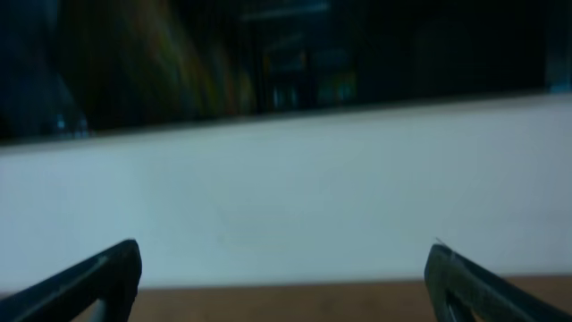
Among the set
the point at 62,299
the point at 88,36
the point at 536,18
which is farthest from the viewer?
the point at 88,36

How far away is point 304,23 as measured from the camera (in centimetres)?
62.5

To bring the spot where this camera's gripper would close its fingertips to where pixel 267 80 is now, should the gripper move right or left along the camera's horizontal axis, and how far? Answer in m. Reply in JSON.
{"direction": "left", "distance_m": 0.035}

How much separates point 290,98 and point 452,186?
40.0 centimetres

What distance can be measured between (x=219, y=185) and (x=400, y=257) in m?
0.444

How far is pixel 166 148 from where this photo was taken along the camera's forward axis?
671 mm

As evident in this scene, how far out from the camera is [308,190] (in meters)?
0.653

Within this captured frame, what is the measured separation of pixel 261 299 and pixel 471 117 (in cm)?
58.5

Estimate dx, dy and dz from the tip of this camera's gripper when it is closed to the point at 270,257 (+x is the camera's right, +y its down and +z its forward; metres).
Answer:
(-0.030, 0.195, 0.588)

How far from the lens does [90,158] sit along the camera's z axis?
0.693m

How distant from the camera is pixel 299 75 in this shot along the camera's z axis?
25.30 inches

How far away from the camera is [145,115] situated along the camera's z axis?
69.1 centimetres

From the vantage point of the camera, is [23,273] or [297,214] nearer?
[297,214]

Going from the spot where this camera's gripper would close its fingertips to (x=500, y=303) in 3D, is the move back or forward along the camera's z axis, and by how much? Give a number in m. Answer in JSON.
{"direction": "back", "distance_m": 0.030}

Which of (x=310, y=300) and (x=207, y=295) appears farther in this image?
(x=207, y=295)

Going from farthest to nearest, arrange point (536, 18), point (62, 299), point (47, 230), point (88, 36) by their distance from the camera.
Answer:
point (47, 230) > point (88, 36) > point (536, 18) > point (62, 299)

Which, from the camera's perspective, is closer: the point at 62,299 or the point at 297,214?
the point at 62,299

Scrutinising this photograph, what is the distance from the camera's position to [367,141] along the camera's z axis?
0.626 meters

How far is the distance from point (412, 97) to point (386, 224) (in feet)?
0.934

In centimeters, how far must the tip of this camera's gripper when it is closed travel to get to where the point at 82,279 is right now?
5.5

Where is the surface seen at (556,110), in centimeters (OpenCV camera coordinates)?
(55.1, -9.9, 58.1)

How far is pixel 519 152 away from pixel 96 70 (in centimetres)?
96.4

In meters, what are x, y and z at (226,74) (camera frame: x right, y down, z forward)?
(-0.129, -0.192, 0.657)

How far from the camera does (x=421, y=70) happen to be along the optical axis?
0.616 meters

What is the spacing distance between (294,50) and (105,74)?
452 mm

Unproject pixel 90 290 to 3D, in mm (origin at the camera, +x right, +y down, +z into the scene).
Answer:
(-48, 33, 71)

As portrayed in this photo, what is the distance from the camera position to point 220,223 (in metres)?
0.682
